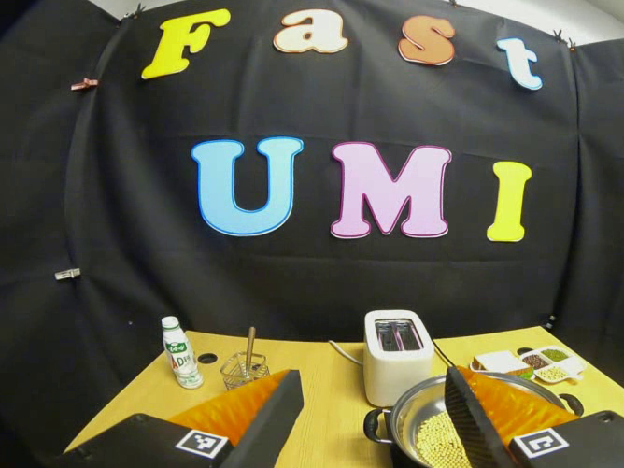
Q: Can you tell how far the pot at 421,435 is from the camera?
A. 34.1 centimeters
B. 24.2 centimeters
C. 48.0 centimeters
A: A. 34.1 centimeters
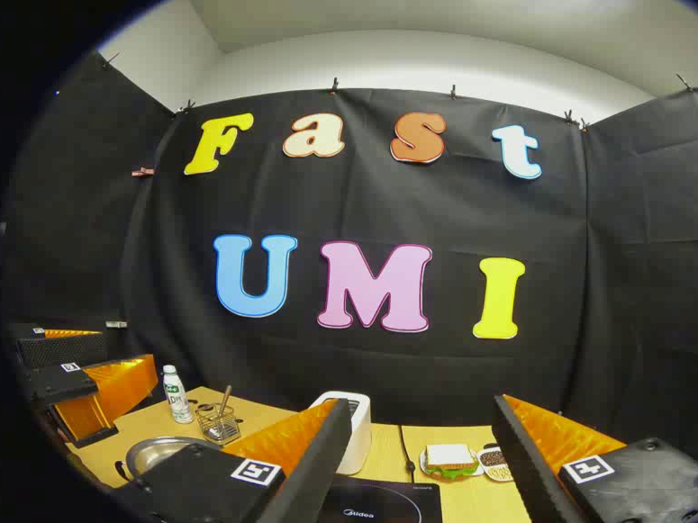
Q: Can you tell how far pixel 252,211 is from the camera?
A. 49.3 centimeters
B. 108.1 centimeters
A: B. 108.1 centimeters
